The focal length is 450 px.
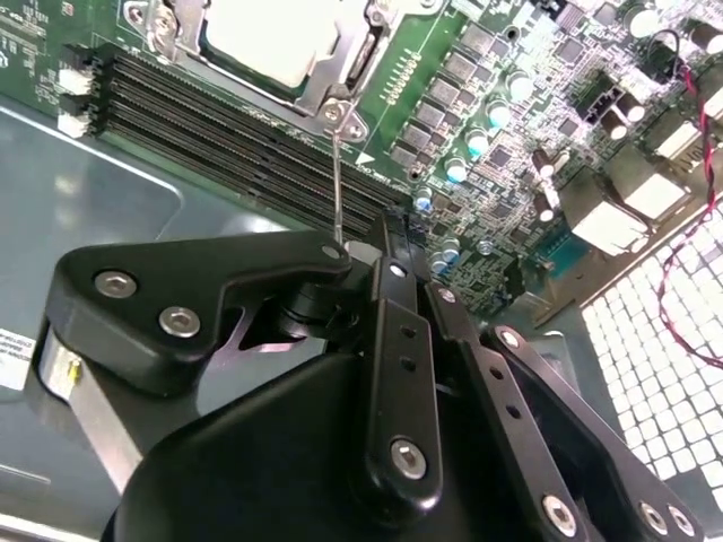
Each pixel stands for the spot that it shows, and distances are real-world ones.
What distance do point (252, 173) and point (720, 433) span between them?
7.58 inches

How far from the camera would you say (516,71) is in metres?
0.166

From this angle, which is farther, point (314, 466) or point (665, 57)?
point (665, 57)

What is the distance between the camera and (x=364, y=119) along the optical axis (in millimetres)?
185

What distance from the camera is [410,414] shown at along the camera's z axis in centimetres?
7.0

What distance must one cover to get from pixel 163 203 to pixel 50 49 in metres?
0.074

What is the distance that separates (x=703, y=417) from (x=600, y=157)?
105 millimetres

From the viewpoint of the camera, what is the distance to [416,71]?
17.0 cm

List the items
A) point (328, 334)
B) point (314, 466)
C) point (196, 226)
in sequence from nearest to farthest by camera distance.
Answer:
point (314, 466)
point (328, 334)
point (196, 226)

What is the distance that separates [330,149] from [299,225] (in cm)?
4.4

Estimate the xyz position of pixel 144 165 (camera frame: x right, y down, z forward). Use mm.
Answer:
(-100, -48, 207)

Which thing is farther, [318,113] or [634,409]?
[318,113]

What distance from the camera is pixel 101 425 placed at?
6.7cm

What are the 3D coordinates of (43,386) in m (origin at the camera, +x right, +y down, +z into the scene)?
(-0.054, 0.020, 0.076)

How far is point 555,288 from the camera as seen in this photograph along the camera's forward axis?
209mm

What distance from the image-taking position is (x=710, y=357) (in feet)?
0.435

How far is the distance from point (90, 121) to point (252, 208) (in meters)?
0.076

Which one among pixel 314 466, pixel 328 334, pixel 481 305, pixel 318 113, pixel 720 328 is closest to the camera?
pixel 314 466

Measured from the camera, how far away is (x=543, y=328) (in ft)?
0.679

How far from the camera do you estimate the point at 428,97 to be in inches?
6.82

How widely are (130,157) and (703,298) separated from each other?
0.234m

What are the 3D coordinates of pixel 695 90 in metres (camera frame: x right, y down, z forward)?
(0.107, -0.057, 0.141)

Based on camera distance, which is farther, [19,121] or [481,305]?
[481,305]
